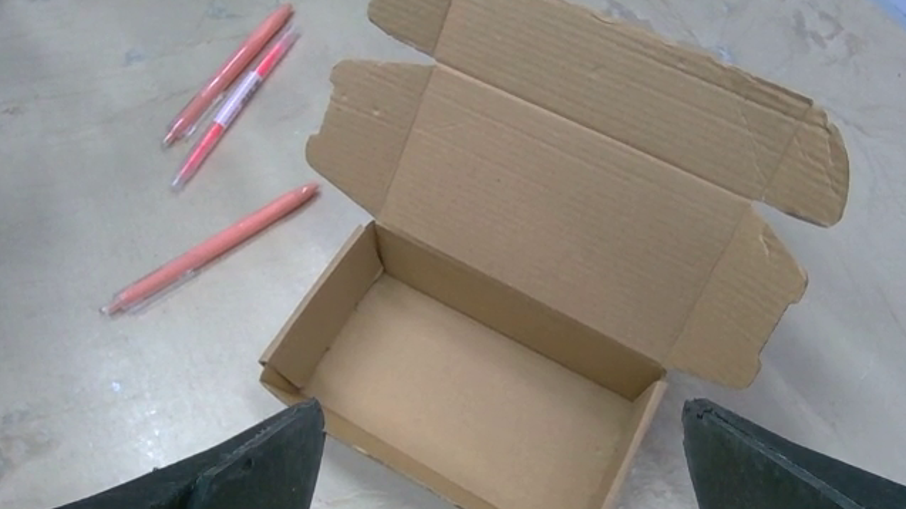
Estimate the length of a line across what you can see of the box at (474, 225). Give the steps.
Real span ≈ 24.5 cm
Opposite edges: (309, 142), (756, 366)
Span in the image = √((756 - 309)² + (366 - 142)²) = 500 px
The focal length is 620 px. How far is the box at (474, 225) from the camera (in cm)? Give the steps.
Depth = focal length · real span / span in the image = 620 · 24.5 / 500 = 30.4 cm
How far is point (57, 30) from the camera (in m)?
0.465
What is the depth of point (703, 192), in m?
0.287
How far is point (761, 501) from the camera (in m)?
0.103
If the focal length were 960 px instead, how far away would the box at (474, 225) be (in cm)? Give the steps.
Depth = focal length · real span / span in the image = 960 · 24.5 / 500 = 47.0 cm
